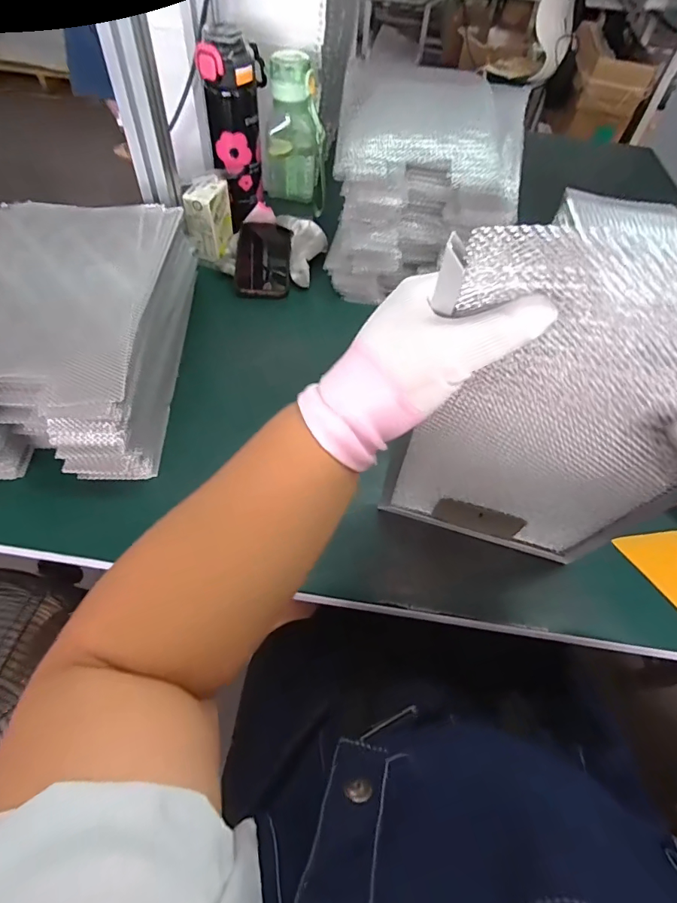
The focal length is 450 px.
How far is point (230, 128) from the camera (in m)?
0.624
